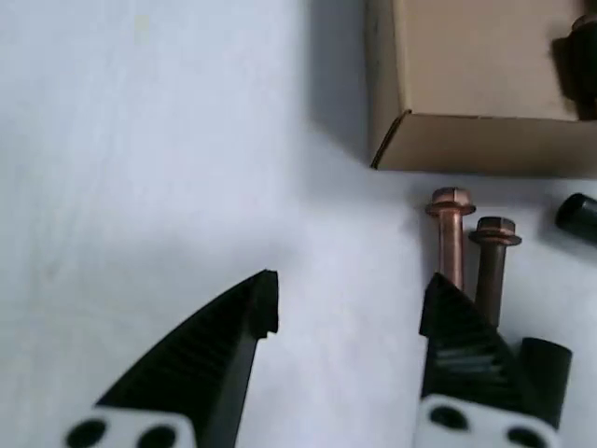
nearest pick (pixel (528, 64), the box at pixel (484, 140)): box at pixel (484, 140)
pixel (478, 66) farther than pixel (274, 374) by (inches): 2
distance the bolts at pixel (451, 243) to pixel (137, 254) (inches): 5
